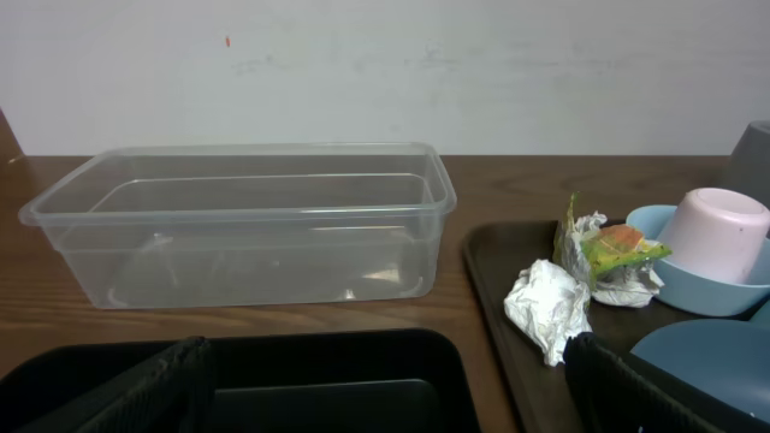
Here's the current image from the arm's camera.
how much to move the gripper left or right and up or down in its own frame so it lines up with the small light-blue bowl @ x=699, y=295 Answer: 24.3 centimetres to the right / 11.4 centimetres down
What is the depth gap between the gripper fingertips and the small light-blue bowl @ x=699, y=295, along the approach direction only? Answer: 17.3 centimetres
